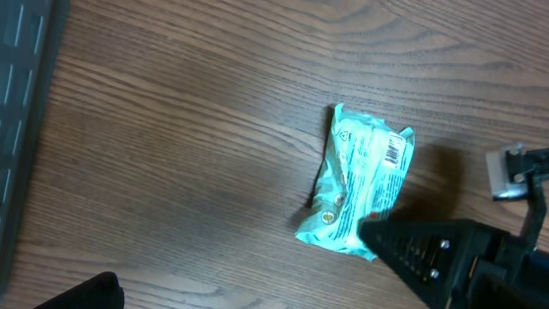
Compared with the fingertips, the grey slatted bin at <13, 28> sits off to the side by 159 mm to the left.
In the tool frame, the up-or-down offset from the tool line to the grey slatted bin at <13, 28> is 70 mm up.
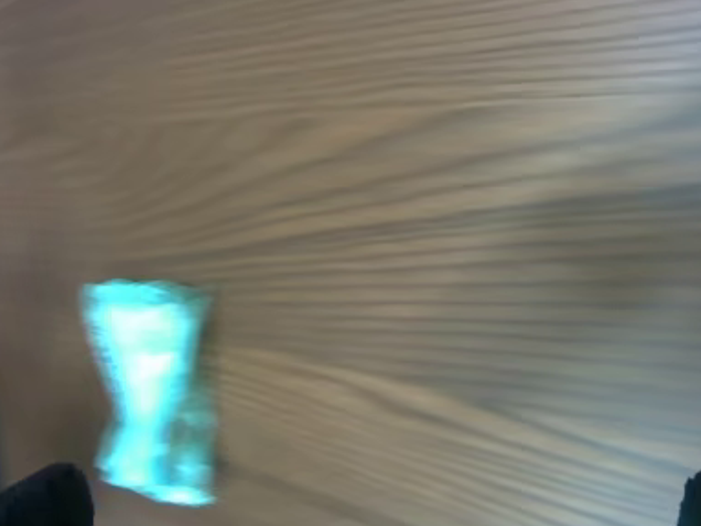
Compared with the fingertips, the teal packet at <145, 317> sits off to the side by 144 mm to the left.
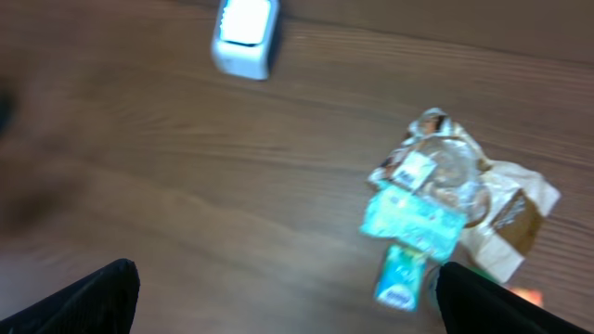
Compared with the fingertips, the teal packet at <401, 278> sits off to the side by 139 mm to the right.
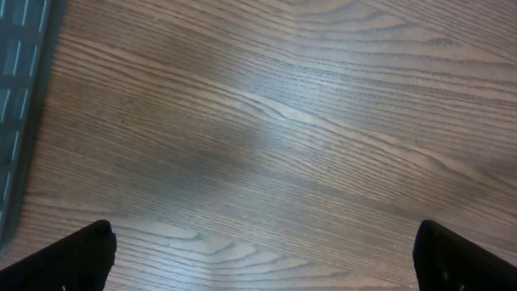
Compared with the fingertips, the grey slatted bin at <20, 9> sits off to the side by 159 mm to the left.
